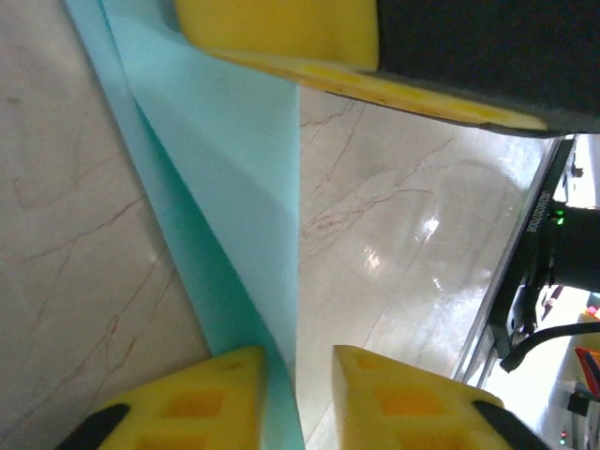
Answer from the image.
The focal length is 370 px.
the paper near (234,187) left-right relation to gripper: left
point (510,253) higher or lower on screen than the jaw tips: higher
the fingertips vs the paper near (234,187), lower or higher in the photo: lower
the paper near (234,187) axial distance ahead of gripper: 1 centimeter
